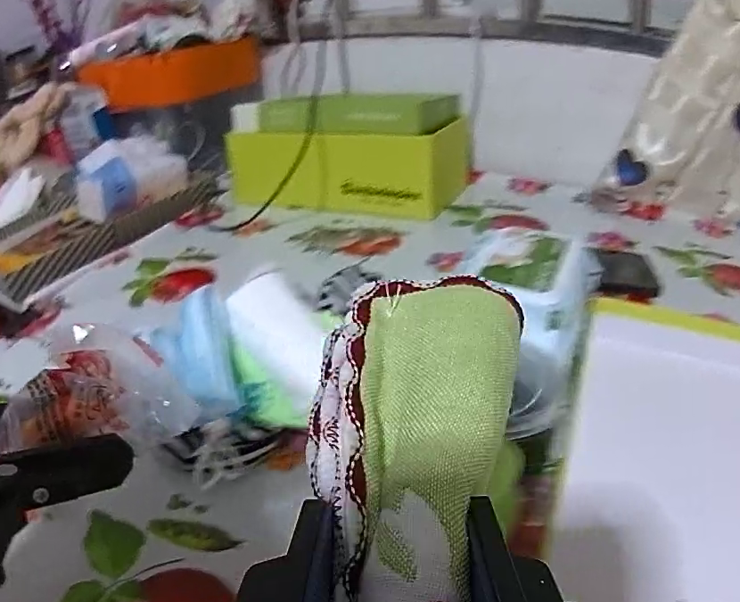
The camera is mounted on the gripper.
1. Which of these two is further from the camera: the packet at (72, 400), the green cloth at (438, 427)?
packet
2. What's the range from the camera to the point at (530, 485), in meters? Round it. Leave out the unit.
0.27
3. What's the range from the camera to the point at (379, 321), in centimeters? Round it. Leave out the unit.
16
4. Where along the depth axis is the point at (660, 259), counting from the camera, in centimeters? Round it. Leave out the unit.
51
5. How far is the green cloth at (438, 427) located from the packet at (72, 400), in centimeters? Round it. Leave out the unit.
13
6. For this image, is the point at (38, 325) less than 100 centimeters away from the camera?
Yes.
